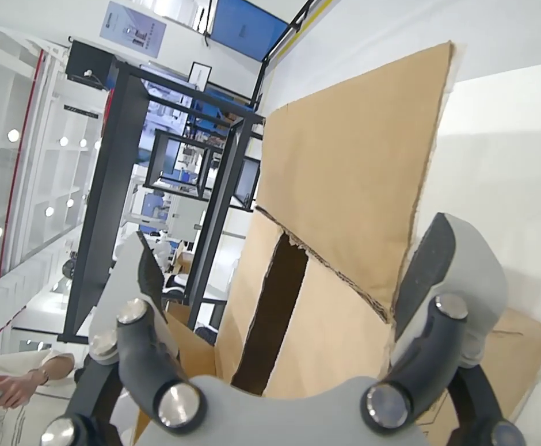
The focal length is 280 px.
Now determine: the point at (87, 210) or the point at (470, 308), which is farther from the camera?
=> The point at (87, 210) is more distant.
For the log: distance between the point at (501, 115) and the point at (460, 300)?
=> Straight line: 27.3 cm.
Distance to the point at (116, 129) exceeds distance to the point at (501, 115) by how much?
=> The point at (116, 129) is farther by 46.3 cm.
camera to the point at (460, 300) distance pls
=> Close to 7.0 cm.
